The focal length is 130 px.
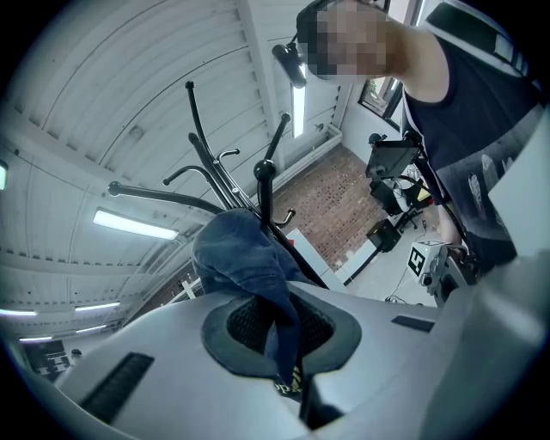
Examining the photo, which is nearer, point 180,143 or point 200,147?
point 200,147

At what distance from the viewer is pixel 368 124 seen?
1896 millimetres

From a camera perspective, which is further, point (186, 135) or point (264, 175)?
point (186, 135)

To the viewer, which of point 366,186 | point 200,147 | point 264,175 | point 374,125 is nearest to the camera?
point 264,175

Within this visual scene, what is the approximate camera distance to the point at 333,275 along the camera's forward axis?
70.87 inches

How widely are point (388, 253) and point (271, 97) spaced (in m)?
3.102

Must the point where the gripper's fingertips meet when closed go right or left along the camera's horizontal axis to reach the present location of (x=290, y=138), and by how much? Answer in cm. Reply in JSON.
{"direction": "right", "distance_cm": 30.6}

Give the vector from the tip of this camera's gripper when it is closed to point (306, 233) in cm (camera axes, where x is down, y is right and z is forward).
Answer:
(24.4, 62.8, 241.1)

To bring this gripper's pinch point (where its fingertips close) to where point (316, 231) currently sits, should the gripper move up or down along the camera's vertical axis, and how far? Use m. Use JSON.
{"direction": "down", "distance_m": 0.210}

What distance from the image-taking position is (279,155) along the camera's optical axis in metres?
2.122

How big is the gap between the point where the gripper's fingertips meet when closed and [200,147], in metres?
0.336

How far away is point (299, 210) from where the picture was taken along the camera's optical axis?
2.633m

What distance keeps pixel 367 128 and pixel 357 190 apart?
4.367 feet

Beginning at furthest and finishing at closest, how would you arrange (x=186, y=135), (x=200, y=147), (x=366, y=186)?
(x=366, y=186) → (x=186, y=135) → (x=200, y=147)

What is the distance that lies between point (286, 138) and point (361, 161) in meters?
1.954

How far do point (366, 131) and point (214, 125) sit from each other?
9.213ft

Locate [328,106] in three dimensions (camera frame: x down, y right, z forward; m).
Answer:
(-2.258, 1.092, 2.007)

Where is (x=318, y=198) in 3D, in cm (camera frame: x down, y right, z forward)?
(-42.7, 92.6, 262.7)

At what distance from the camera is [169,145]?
1046 millimetres

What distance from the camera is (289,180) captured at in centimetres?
273.6

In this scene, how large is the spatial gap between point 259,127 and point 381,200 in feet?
8.487

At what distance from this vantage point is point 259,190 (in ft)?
0.420

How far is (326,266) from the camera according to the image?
1828 mm

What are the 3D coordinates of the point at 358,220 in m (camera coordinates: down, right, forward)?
(0.042, 1.752, 2.417)

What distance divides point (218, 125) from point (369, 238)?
3174 millimetres

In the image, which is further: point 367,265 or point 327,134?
point 327,134

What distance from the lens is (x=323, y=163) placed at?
9.080ft
